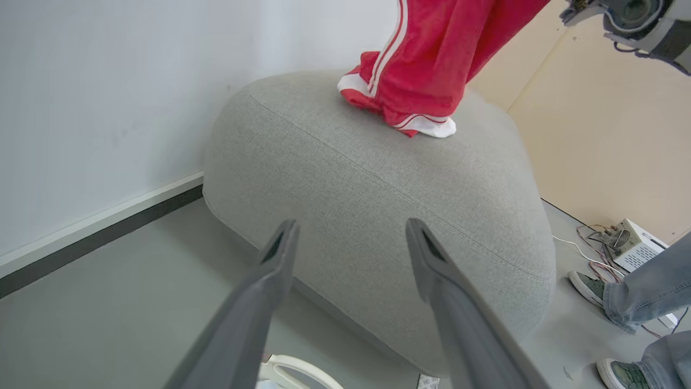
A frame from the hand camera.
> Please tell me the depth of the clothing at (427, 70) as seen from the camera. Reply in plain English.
About 32.9 cm from the camera.
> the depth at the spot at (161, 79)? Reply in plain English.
38.9 cm from the camera.
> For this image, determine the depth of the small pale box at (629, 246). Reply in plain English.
It's roughly 114.2 cm from the lens.
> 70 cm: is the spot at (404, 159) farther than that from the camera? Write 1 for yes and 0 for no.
0
